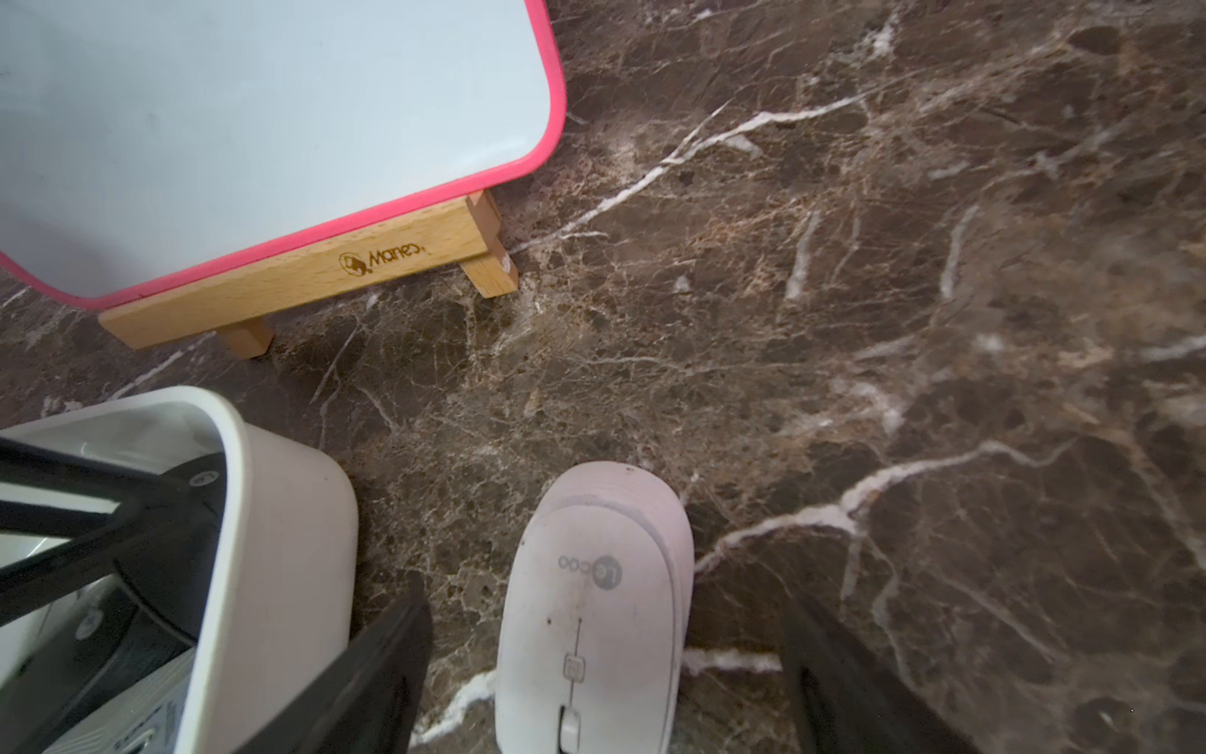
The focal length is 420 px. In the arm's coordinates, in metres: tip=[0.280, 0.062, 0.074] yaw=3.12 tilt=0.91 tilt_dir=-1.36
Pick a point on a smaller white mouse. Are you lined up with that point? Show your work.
Smaller white mouse: at (597, 606)
Spot straight below the gripper: (631, 610)
Error right in the image ≈ -0.010 m
Error up in the image ≈ 0.001 m
Image right, in the arm's axes = (cos(yaw), sin(yaw)) = (cos(3.12), sin(3.12)) = (-1.000, 0.022)
Image up, in the arm's axes = (-sin(yaw), cos(yaw)) = (-0.022, -1.000)
Move = error right · image right + error up · image up = -0.010 · (-1.000, 0.022) + 0.001 · (-0.022, -1.000) = (0.010, -0.001) m
Goal = tip + move = (0.280, 0.062) + (0.010, -0.001) = (0.290, 0.061) m
Length of the move = √(0.010² + (-0.001)²) = 0.010 m
Lined up (within 0.02 m)? 0.010 < 0.02, so yes
